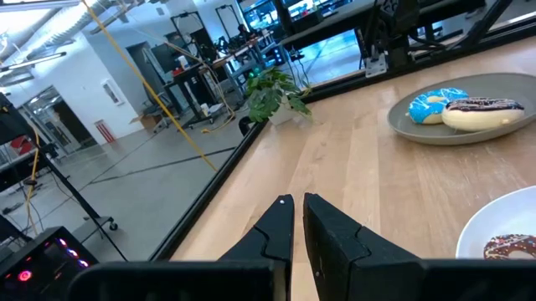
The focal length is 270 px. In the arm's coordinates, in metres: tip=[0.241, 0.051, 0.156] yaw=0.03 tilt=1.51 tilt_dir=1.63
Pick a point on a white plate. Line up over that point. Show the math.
White plate: pixel (507, 216)
Spot straight below the gripper: below the image
Gap right in the image ≈ 0.147 m
Gap up in the image ≈ 0.099 m
Image right, in the arm's axes = (cos(yaw), sin(yaw)) = (cos(0.03), sin(0.03)) = (1.000, 0.030)
Image up, in the arm's axes = (-sin(yaw), cos(yaw)) = (-0.030, 1.000)
Move = gap right * image right + gap up * image up = 0.147 * (1.000, 0.030) + 0.099 * (-0.030, 1.000) = (0.144, 0.103) m
Target = tip + move = (0.241, 0.051) + (0.144, 0.103) = (0.385, 0.154) m
Length of the move = sqrt(0.144^2 + 0.103^2) = 0.177 m
Already lined up (within 0.02 m)? 0.177 >= 0.02, so no
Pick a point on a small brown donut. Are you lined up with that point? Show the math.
Small brown donut: pixel (514, 246)
Spot straight below the gripper: below the image
Gap right in the image ≈ 0.130 m
Gap up in the image ≈ 0.068 m
Image right, in the arm's axes = (cos(yaw), sin(yaw)) = (cos(0.03), sin(0.03)) = (1.000, 0.030)
Image up, in the arm's axes = (-sin(yaw), cos(yaw)) = (-0.030, 1.000)
Move = gap right * image right + gap up * image up = 0.130 * (1.000, 0.030) + 0.068 * (-0.030, 1.000) = (0.128, 0.072) m
Target = tip + move = (0.241, 0.051) + (0.128, 0.072) = (0.369, 0.123) m
Length of the move = sqrt(0.128^2 + 0.072^2) = 0.147 m
Lined up (within 0.02 m)? 0.147 >= 0.02, so no
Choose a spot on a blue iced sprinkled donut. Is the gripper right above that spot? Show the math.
Blue iced sprinkled donut: pixel (427, 105)
Spot straight below the gripper: below the image
Gap right in the image ≈ 0.193 m
Gap up in the image ≈ 0.309 m
Image right, in the arm's axes = (cos(yaw), sin(yaw)) = (cos(0.03), sin(0.03)) = (1.000, 0.030)
Image up, in the arm's axes = (-sin(yaw), cos(yaw)) = (-0.030, 1.000)
Move = gap right * image right + gap up * image up = 0.193 * (1.000, 0.030) + 0.309 * (-0.030, 1.000) = (0.184, 0.315) m
Target = tip + move = (0.241, 0.051) + (0.184, 0.315) = (0.425, 0.366) m
Length of the move = sqrt(0.184^2 + 0.315^2) = 0.365 m
Lined up (within 0.02 m)? 0.365 >= 0.02, so no
